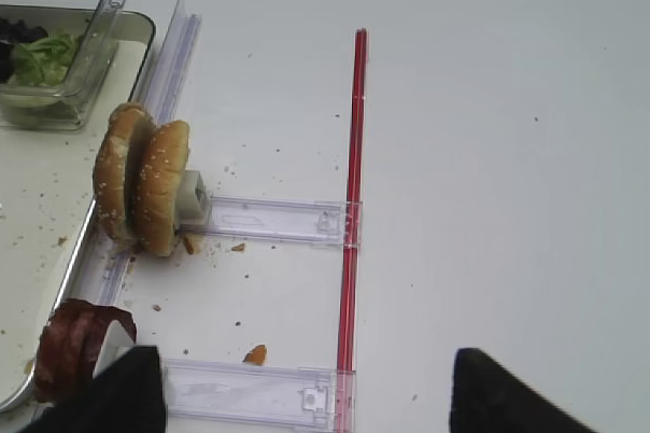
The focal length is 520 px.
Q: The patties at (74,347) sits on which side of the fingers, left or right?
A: Left.
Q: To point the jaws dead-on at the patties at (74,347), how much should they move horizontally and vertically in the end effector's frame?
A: Left: 12.3 cm / down: 8.0 cm.
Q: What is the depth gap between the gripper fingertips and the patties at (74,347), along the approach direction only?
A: ~14.2 cm.
